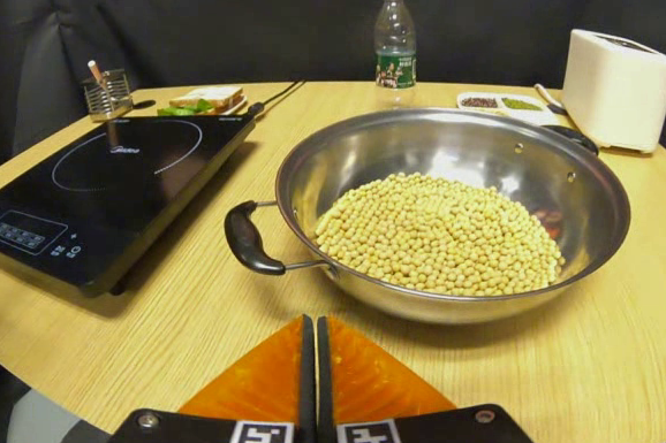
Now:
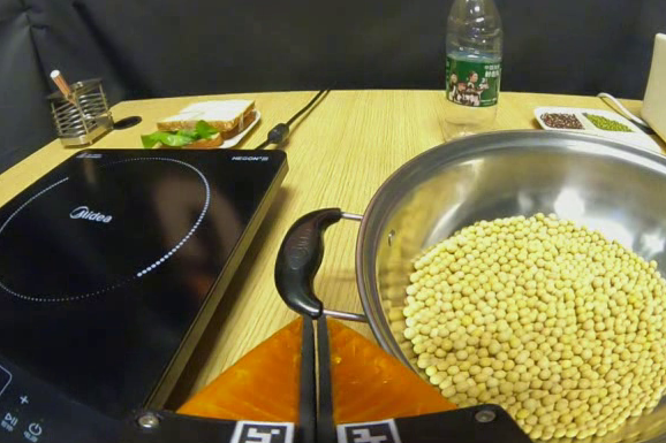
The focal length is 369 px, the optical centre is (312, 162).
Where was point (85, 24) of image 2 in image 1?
[107, 25]
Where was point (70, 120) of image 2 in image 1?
[100, 100]
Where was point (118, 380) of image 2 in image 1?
[135, 216]
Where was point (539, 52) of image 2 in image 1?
[482, 50]
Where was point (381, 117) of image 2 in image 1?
[336, 100]
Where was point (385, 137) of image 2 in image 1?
[335, 114]
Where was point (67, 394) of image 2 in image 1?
[104, 226]
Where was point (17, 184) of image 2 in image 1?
[56, 148]
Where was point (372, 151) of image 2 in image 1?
[320, 121]
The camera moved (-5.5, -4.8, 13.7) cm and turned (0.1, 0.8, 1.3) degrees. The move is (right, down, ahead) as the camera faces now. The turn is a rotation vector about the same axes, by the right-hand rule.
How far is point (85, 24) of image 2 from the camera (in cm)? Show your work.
In image 1: (107, 25)
Lens distortion: too large to triangulate
Estimated depth ≈ 66.2 cm
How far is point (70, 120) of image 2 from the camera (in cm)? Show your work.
In image 1: (100, 100)
Lens distortion: too large to triangulate
Estimated depth ≈ 42.0 cm
